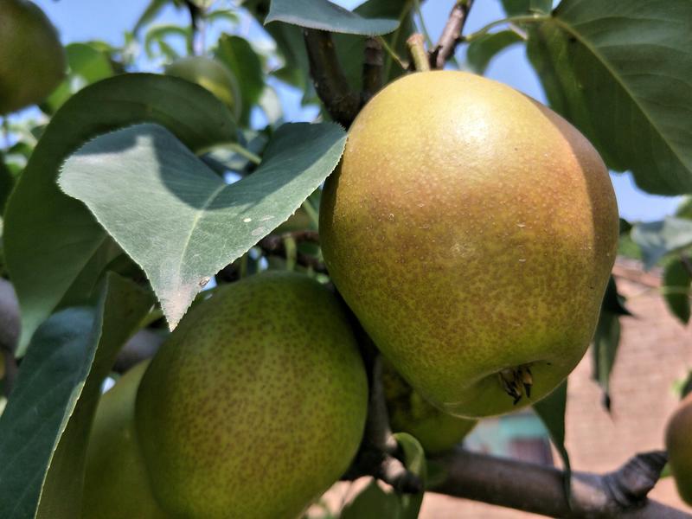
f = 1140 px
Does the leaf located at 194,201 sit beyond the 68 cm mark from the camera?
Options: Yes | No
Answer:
No
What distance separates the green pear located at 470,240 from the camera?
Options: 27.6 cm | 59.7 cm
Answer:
27.6 cm
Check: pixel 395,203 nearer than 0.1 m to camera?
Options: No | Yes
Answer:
No
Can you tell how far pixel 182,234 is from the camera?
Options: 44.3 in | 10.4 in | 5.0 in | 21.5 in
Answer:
10.4 in
